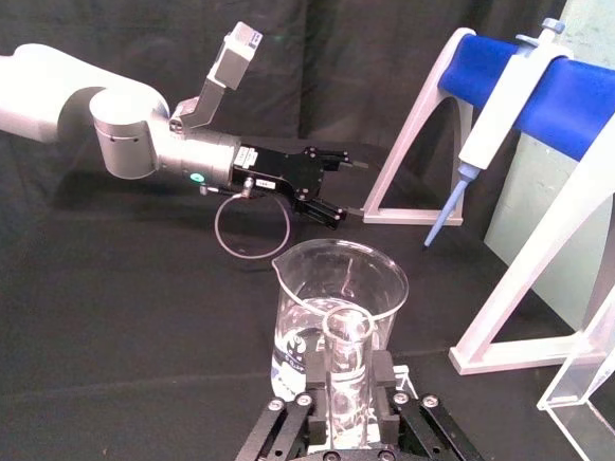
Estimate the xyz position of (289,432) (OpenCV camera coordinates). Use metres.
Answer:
(-0.005, 0.060, 0.122)

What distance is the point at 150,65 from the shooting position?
0.79 meters

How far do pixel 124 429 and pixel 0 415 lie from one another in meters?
0.09

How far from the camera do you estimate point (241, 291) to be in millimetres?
451

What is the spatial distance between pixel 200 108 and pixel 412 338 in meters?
0.31

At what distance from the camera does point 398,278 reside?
1.011 feet

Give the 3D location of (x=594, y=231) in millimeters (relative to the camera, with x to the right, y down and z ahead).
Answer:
(533, 1, 756)

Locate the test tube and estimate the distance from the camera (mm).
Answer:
(345,384), 141 mm

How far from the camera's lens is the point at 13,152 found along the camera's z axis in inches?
33.63

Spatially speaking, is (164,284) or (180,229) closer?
(164,284)

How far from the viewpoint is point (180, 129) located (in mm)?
427

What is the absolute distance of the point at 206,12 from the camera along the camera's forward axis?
29.45 inches

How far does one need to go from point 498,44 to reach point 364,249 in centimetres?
28.8

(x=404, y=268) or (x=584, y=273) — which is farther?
(x=584, y=273)

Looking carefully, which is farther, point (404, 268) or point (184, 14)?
point (184, 14)

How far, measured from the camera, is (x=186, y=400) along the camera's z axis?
33.3 centimetres

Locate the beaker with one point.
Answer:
[337, 293]

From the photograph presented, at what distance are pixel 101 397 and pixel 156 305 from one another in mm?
108

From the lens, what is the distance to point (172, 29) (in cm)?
75.9
